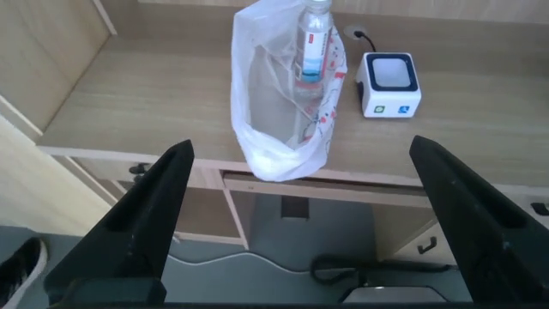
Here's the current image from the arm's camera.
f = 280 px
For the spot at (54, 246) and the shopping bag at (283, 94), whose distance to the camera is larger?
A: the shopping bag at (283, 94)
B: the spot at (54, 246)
B

